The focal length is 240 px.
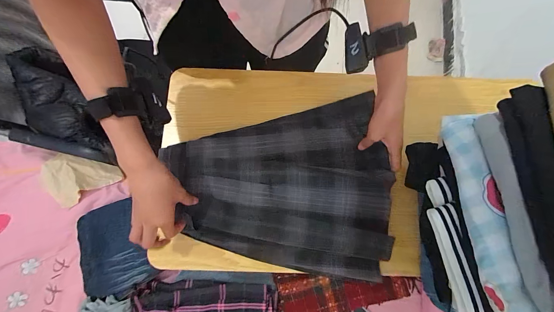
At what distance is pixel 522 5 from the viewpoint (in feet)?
3.344

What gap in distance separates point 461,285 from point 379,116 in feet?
0.807

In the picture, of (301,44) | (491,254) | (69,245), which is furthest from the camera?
(69,245)

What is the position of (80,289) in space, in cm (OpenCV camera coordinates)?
(-57.2, 39.0, 69.2)

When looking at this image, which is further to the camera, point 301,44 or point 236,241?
point 301,44

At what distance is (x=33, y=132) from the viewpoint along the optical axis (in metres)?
0.662

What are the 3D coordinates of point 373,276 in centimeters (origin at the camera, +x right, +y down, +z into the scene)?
(16.4, 20.3, 40.1)

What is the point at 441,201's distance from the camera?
317mm

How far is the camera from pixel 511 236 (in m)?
0.252

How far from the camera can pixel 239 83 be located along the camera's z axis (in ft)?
1.678

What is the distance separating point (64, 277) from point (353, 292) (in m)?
0.837

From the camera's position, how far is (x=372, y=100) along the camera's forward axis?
0.438 meters

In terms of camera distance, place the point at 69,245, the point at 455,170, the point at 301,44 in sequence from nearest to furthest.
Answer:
the point at 455,170 < the point at 301,44 < the point at 69,245

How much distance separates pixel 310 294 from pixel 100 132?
28.00 inches

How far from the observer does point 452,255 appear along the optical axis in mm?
302

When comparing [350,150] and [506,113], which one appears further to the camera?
[350,150]

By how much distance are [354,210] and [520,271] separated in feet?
0.716

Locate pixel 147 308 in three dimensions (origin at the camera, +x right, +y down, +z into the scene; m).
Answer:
(-0.349, 0.412, 0.640)

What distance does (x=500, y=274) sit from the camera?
24.4 centimetres

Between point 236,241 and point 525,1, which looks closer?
point 236,241

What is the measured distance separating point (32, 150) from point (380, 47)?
117.1 cm

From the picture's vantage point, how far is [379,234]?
0.418 meters

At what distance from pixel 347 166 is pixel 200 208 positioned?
0.902ft
